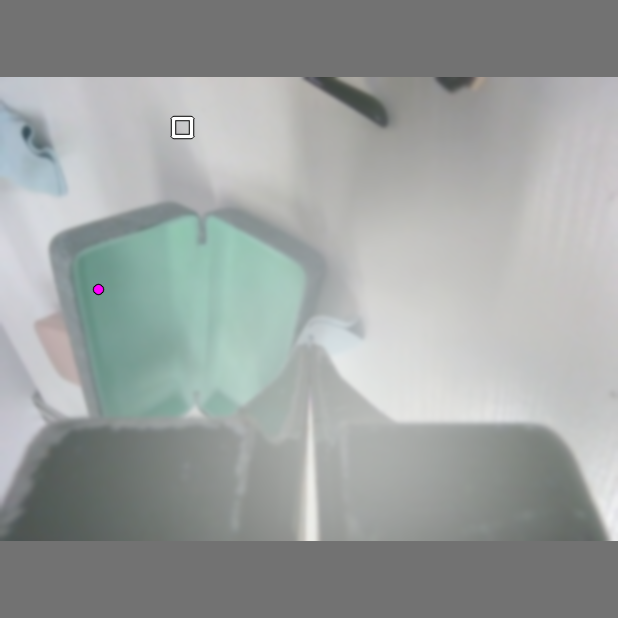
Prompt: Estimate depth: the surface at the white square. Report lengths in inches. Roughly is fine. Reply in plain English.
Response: The estimated depth of the surface at the white square from the camera is 8 inches.

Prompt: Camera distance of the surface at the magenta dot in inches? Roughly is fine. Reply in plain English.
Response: The distance between the camera and the surface at the magenta dot comes out to 6 inches.

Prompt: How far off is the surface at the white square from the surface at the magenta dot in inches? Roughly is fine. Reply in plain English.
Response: Straight-line distance, the surface at the magenta dot to the surface at the white square: 4 inches.

